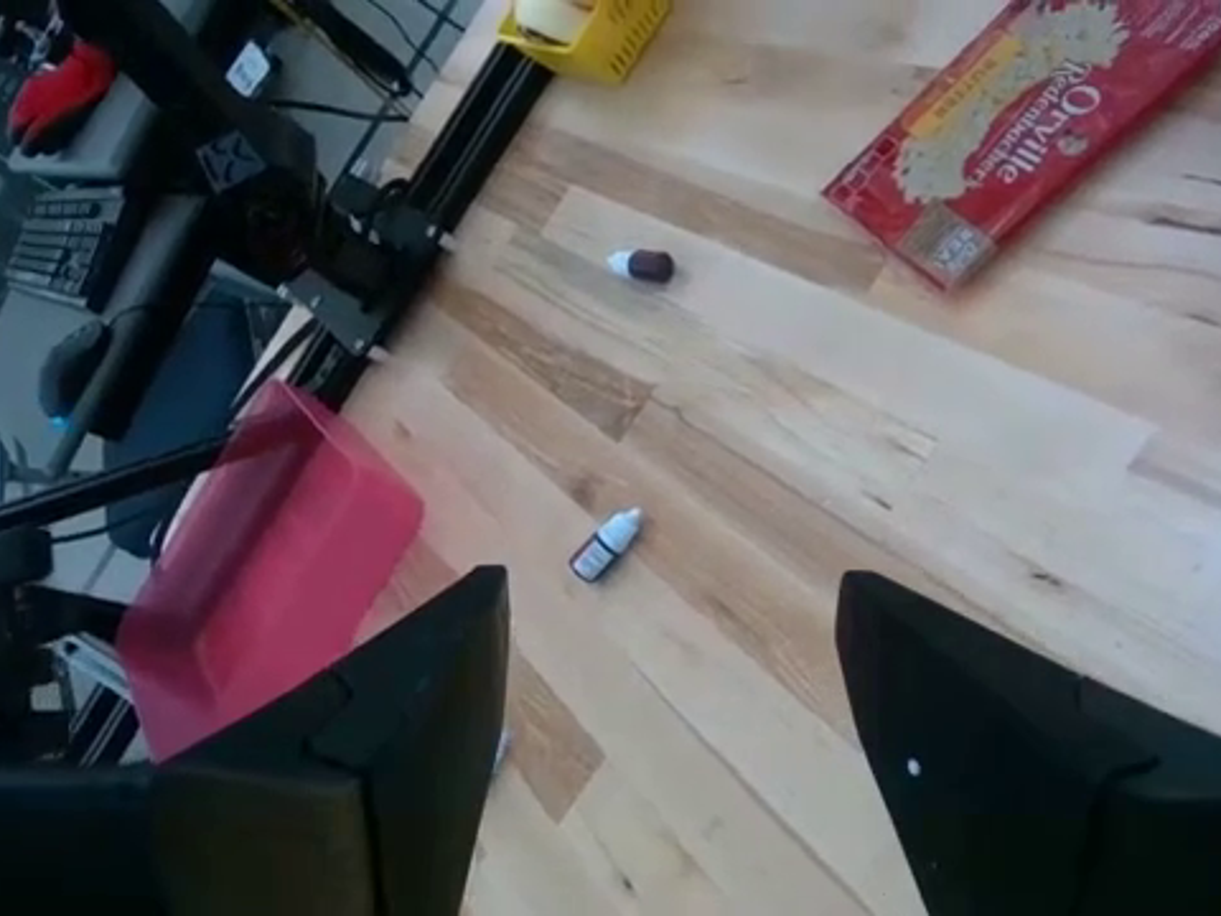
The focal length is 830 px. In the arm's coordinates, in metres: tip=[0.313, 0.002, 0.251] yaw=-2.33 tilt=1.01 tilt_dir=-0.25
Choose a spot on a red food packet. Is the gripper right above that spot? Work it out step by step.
Red food packet: pixel (1069, 67)
Spot straight below the gripper: (1091, 780)
Error right in the image ≈ 0.069 m, ignoring height (the point only appears left of the landing spot because of the viewpoint)
Error up in the image ≈ 0.301 m
Image right, in the arm's axes = (cos(yaw), sin(yaw)) = (cos(-2.33), sin(-2.33)) = (-0.688, -0.725)
Image up, in the arm's axes = (-sin(yaw), cos(yaw)) = (0.725, -0.688)
Move = error right · image right + error up · image up = 0.069 · (-0.688, -0.725) + 0.301 · (0.725, -0.688) = (0.171, -0.257) m
Goal = tip + move = (0.313, 0.002) + (0.171, -0.257) = (0.484, -0.255) m
Length of the move = √(0.171² + (-0.257)²) = 0.309 m
Lined up (within 0.02 m)? 0.309 ≥ 0.02, so no
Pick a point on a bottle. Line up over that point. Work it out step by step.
Bottle: pixel (611, 538)
Spot straight below the gripper: (1091, 780)
Error right in the image ≈ -0.197 m
Error up in the image ≈ 0.135 m
Image right, in the arm's axes = (cos(yaw), sin(yaw)) = (cos(-2.33), sin(-2.33)) = (-0.688, -0.725)
Image up, in the arm's axes = (-sin(yaw), cos(yaw)) = (0.725, -0.688)
Move = error right · image right + error up · image up = -0.197 · (-0.688, -0.725) + 0.135 · (0.725, -0.688) = (0.233, 0.050) m
Goal = tip + move = (0.313, 0.002) + (0.233, 0.050) = (0.546, 0.052) m
Length of the move = √(0.233² + 0.050²) = 0.238 m
Already lined up (within 0.02 m)? 0.238 ≥ 0.02, so no
